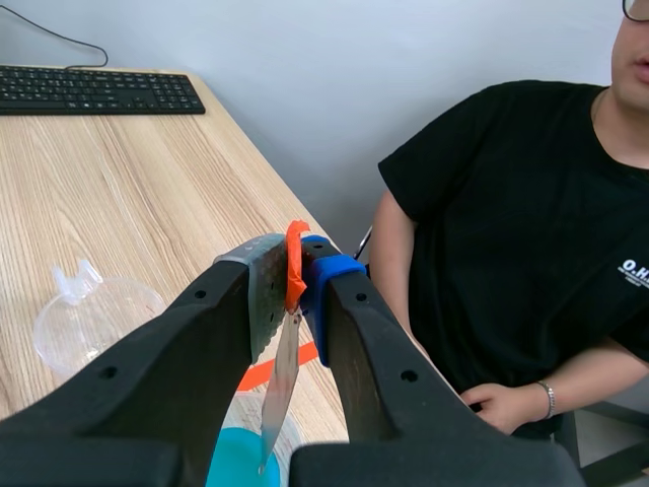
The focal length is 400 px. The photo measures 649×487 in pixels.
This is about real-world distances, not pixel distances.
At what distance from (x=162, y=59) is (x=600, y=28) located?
84.7cm

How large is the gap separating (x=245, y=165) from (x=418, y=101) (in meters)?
0.400

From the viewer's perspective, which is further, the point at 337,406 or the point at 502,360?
the point at 502,360

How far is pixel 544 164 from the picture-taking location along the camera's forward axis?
57.8 centimetres

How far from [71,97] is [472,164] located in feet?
2.127

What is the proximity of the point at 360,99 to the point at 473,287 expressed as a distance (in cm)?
45.3

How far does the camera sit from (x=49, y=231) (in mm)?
456

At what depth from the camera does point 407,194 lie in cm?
70.3

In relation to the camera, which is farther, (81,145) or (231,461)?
(81,145)

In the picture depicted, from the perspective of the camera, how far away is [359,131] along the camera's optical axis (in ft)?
2.903

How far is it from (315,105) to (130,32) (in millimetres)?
395

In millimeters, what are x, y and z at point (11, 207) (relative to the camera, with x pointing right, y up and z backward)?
(-377, 40, -462)

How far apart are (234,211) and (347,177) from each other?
0.436m

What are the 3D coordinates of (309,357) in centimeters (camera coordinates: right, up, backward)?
(-2.4, -13.2, -45.1)

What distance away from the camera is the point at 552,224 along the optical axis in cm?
58.1

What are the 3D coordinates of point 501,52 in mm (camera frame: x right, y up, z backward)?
(328, 363, -754)

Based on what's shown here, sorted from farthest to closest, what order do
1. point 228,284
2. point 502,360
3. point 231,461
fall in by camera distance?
1. point 502,360
2. point 231,461
3. point 228,284

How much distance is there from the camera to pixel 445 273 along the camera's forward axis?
669 millimetres

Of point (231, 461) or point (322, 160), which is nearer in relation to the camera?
point (231, 461)

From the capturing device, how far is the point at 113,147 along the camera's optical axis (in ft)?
1.941

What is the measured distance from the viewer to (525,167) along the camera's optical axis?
58.9cm

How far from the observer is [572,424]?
1.376 m

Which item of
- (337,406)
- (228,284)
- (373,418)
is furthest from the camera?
(337,406)
